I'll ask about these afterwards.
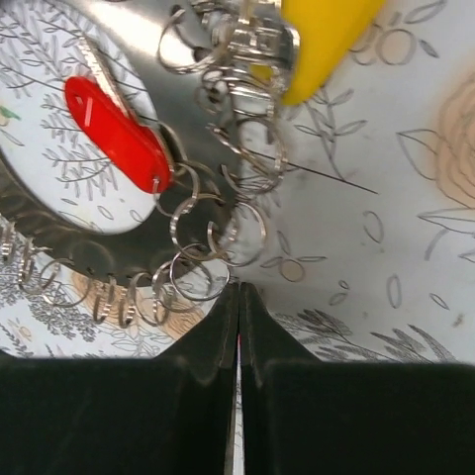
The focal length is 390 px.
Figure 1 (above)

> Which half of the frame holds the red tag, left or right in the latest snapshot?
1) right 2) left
2)
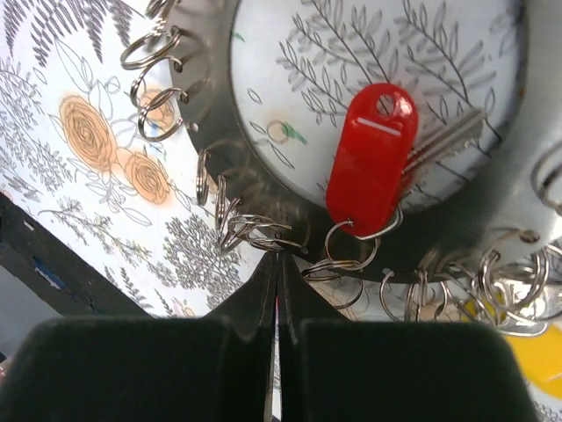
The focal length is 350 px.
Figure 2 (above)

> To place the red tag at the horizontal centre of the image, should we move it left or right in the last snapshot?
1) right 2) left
2)
